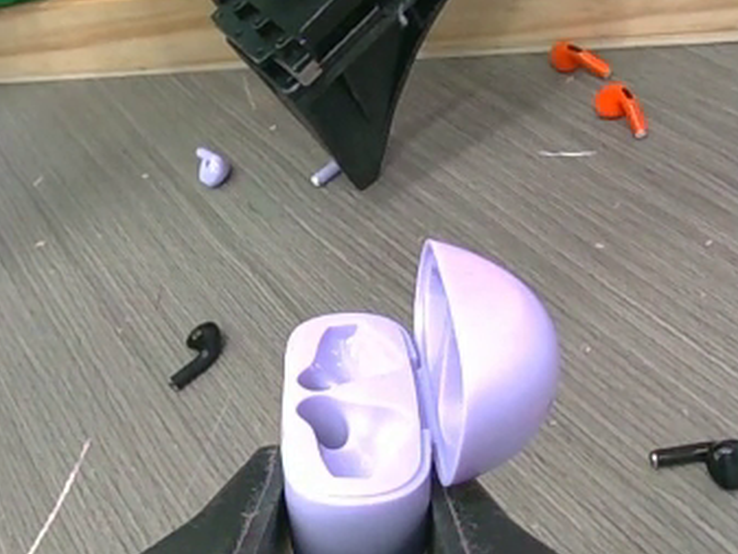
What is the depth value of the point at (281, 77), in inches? 13.7
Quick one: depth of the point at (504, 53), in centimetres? 46.4
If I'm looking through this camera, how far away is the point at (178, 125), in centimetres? 49.1
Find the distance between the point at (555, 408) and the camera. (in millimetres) 308
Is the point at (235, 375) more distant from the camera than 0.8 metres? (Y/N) N
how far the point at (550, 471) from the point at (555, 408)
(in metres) 0.026
